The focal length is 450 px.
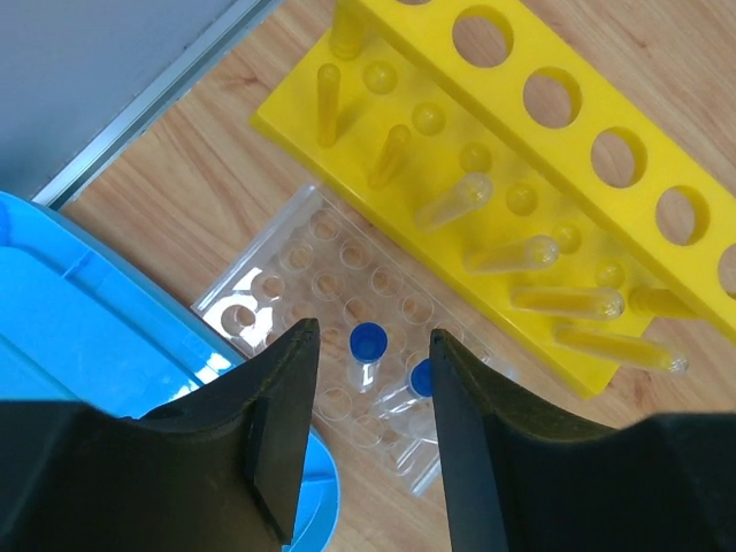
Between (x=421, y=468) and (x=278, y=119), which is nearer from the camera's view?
(x=278, y=119)

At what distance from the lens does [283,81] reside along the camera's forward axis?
21.8cm

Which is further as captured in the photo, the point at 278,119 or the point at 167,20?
the point at 167,20

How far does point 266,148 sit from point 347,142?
43 mm

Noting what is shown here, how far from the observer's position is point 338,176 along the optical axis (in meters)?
0.221

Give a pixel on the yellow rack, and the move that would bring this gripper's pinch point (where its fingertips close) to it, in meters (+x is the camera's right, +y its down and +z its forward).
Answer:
[598,196], offset (0.078, -0.048, 0.006)

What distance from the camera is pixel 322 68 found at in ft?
0.506

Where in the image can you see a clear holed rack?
(288, 259)

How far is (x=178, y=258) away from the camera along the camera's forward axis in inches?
8.80

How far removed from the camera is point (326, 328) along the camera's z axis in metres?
0.231

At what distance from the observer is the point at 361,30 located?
0.201m

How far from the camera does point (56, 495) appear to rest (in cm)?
3.4

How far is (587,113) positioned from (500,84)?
3.3 cm

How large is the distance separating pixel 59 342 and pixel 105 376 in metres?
0.026

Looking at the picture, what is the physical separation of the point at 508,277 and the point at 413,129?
90mm

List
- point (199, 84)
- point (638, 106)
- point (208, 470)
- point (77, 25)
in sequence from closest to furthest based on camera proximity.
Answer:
point (208, 470) < point (77, 25) < point (199, 84) < point (638, 106)

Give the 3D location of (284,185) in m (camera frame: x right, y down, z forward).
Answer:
(-0.047, -0.048, 0.231)

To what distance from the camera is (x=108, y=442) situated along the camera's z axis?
0.131 ft

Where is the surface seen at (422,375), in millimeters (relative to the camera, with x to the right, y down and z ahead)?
(17, 34, 159)
